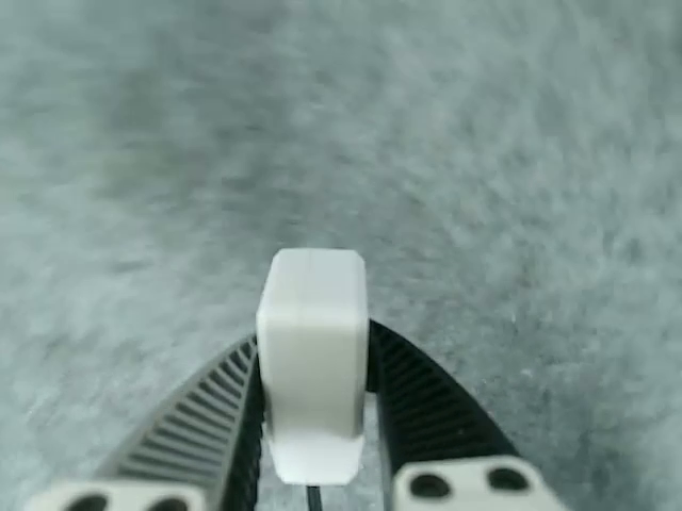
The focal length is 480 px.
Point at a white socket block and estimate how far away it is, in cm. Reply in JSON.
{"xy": [313, 318], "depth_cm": 9.9}
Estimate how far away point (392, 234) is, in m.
0.172
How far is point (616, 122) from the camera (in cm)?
15.5
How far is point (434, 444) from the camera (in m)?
0.085
